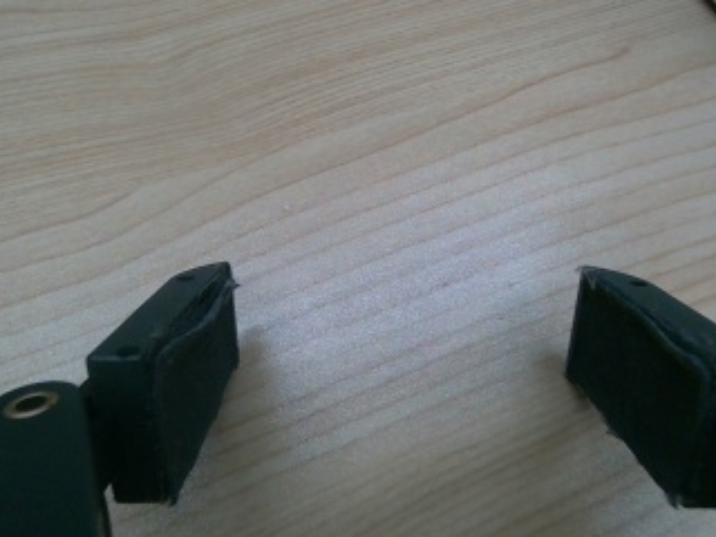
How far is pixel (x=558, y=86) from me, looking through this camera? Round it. 0.15 m
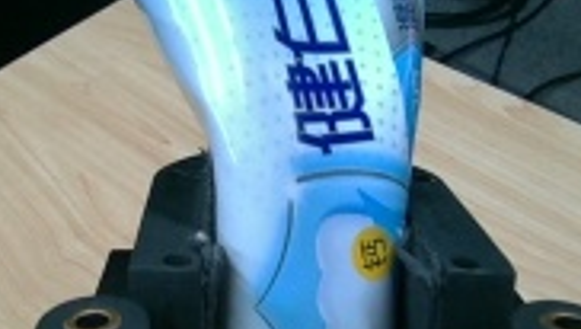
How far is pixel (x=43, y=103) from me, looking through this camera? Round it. 0.49 m
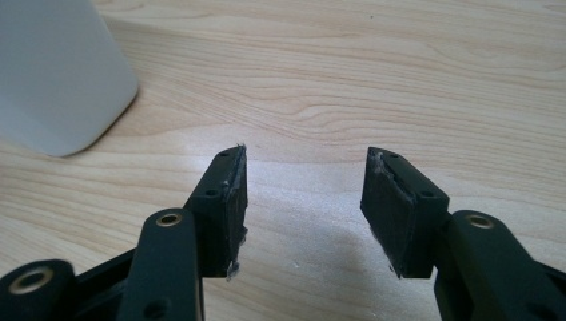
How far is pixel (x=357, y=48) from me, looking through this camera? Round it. 0.19 m
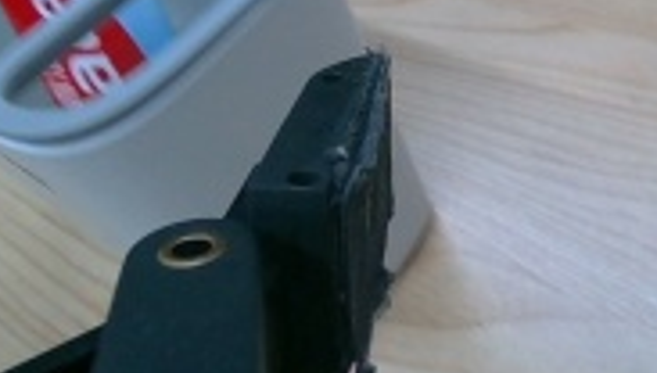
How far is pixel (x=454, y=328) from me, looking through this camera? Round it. 0.22 m
